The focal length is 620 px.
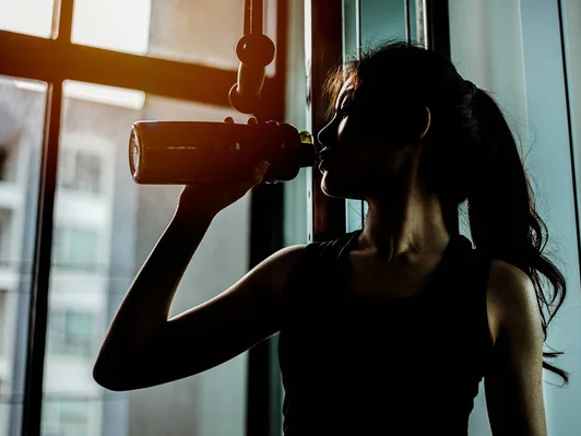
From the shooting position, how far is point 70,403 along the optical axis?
136cm

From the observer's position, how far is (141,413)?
1472 mm

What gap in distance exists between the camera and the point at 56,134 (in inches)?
49.9

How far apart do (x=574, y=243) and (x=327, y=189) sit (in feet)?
1.34

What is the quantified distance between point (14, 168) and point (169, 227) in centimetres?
80

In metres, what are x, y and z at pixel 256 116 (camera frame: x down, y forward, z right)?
(-0.12, 0.71, -0.04)

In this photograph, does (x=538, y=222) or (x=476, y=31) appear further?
(x=476, y=31)

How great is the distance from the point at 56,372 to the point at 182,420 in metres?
0.37

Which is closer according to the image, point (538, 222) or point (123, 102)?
point (538, 222)

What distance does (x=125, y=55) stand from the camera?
54.3 inches

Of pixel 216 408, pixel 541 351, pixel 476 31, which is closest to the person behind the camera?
pixel 541 351

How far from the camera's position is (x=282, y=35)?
5.26 feet

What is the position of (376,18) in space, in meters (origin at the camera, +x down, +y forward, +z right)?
(-0.35, 1.07, 0.15)

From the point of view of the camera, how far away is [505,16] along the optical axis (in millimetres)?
1005

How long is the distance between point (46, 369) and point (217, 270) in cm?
50

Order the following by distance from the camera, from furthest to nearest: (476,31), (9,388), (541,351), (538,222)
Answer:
(9,388) → (476,31) → (538,222) → (541,351)

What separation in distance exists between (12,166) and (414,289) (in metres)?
1.04

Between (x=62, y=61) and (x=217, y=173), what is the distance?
0.78m

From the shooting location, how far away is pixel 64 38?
132 centimetres

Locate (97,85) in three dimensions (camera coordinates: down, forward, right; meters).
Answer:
(-0.29, 1.36, -0.42)

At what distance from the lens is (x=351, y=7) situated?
1.05m

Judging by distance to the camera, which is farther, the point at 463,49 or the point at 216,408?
the point at 216,408

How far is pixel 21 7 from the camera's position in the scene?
134cm
